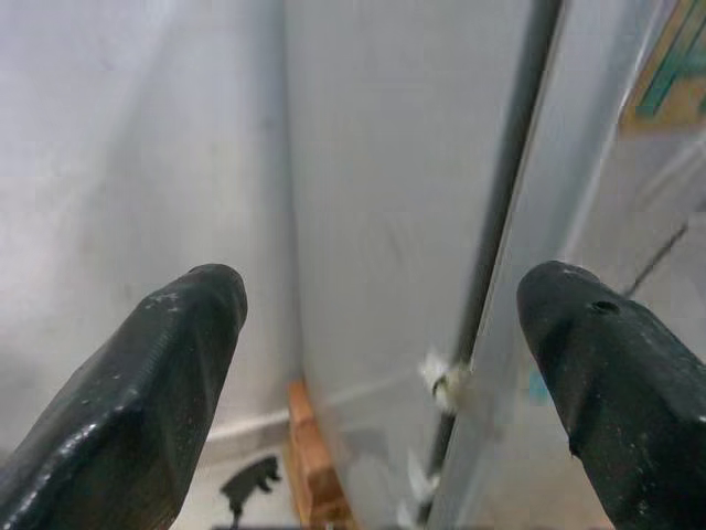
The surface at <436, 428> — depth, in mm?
The camera is 334 mm from the surface at <436, 428>.
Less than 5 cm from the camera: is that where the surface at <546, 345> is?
nope
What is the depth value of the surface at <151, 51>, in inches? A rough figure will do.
About 20 in.
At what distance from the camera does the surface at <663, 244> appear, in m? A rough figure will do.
I'd say 0.19 m.
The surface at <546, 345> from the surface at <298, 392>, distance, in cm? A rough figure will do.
Straight line: 78 cm.
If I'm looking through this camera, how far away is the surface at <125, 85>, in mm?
The depth is 515 mm.
